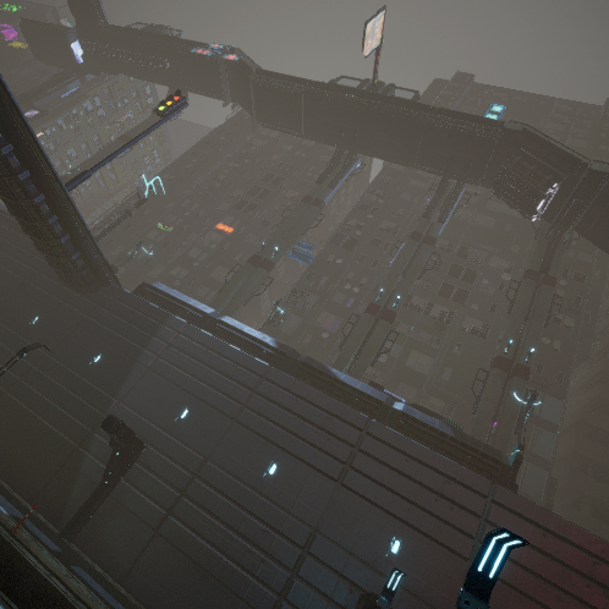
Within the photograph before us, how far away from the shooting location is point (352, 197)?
66123 mm

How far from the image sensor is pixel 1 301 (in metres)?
24.6

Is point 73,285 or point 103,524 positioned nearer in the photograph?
point 103,524

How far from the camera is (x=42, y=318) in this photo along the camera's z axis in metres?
23.8

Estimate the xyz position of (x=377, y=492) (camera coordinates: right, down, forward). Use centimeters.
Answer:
(324, 854, 1770)

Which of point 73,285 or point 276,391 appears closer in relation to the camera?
point 276,391

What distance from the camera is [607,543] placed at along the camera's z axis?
1670 cm

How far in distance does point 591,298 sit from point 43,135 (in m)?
78.1

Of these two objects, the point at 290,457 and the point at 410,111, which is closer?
the point at 290,457

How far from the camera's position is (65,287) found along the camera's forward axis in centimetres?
2518

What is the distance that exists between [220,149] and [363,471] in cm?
4886

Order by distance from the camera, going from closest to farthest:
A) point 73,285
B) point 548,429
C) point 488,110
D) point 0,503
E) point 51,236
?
1. point 0,503
2. point 51,236
3. point 73,285
4. point 548,429
5. point 488,110

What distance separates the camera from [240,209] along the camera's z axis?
150 ft

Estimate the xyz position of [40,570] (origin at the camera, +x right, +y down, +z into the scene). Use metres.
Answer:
(-8.00, 8.07, 10.98)

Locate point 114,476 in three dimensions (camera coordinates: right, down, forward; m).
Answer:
(-8.85, 7.98, 17.22)

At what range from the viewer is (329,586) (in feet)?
50.7

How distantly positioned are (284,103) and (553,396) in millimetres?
35853

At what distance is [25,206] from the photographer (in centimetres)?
1918

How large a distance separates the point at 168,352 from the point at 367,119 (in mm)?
28589

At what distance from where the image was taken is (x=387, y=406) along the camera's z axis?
2083 cm

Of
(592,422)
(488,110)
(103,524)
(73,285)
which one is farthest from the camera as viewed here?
(488,110)

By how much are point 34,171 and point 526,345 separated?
31105 millimetres

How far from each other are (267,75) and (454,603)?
143ft
